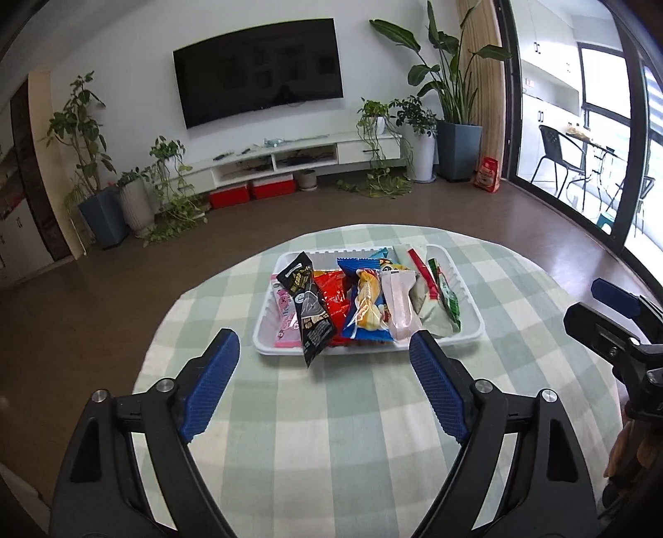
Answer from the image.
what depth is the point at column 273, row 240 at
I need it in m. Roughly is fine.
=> around 1.48 meters
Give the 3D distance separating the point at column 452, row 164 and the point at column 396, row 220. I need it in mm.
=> around 960 millimeters
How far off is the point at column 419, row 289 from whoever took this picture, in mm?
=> around 315 millimeters
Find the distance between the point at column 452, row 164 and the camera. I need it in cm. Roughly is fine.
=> around 189 centimeters
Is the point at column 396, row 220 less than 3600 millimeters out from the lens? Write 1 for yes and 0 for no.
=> 1
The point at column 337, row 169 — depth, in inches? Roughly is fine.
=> around 83 inches
